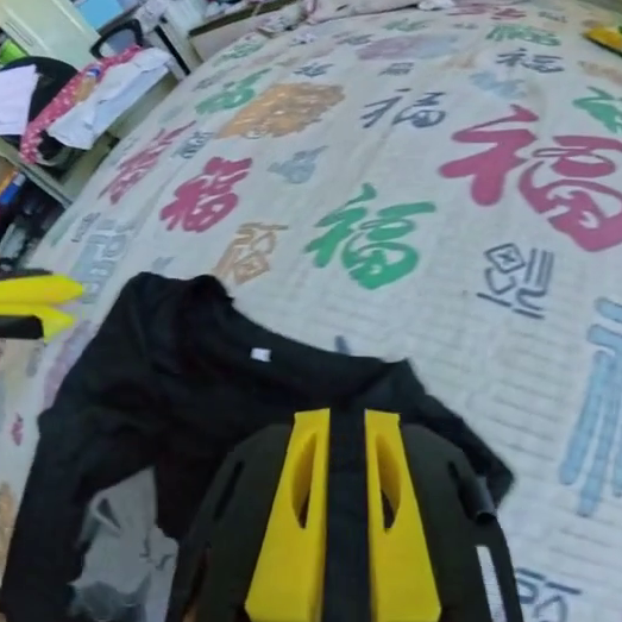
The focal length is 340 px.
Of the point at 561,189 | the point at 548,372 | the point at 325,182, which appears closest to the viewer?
the point at 548,372

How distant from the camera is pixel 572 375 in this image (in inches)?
7.87

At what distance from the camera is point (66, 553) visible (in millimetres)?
281

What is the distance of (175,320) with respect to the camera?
12.92 inches

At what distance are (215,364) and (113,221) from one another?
43.1cm

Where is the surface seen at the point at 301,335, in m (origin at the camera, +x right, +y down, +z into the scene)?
(-0.008, 0.021, 0.290)

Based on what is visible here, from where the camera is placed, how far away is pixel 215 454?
10.15 inches

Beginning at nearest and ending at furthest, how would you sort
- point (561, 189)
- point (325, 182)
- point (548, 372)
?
point (548, 372) → point (561, 189) → point (325, 182)

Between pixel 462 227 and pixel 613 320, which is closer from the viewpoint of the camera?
pixel 613 320

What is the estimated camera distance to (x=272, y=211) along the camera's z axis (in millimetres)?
389

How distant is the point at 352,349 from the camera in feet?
0.878

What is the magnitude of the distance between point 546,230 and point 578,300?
0.250 ft

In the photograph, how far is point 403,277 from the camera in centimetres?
28.5

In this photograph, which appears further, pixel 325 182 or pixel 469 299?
pixel 325 182

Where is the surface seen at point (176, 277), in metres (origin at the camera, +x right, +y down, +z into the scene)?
(-0.159, -0.046, 0.398)

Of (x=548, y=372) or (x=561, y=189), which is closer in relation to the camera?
(x=548, y=372)

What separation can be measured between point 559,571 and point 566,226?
29.3cm

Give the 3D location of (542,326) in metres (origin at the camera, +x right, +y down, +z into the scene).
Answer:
(0.177, 0.000, 0.226)

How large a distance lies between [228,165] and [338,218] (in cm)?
23.2

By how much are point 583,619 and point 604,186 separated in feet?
1.334

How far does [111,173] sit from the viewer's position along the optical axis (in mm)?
718

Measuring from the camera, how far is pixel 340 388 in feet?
0.795

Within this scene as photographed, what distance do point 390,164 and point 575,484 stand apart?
0.354m
